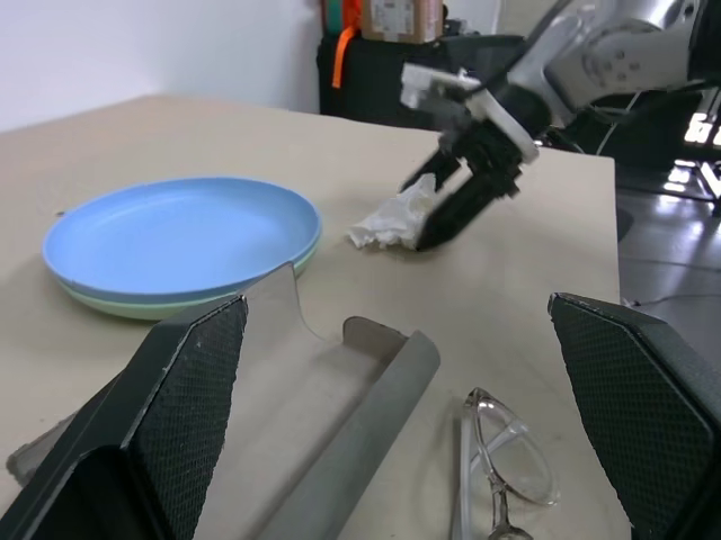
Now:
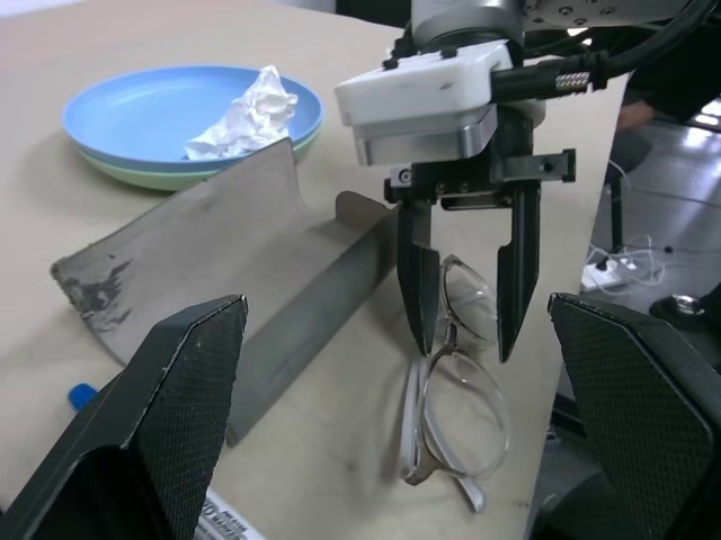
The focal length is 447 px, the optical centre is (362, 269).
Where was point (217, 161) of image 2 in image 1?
[211, 289]
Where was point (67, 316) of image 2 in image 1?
hidden
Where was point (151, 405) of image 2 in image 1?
on the gripper
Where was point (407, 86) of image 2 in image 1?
moved
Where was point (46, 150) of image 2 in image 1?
[24, 278]
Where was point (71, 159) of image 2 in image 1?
[51, 291]
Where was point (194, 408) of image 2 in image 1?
on the gripper
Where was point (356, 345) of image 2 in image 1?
[383, 511]
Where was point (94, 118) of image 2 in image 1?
[78, 243]
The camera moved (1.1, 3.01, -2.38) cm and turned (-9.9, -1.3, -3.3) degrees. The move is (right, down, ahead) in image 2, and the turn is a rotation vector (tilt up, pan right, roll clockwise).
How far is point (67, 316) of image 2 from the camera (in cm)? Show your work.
In image 1: hidden, so can't triangulate
Estimated depth ≈ 21.5 cm
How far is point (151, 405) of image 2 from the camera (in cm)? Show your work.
In image 1: it moves with the camera, so can't triangulate
Estimated depth ≈ 6.0 cm
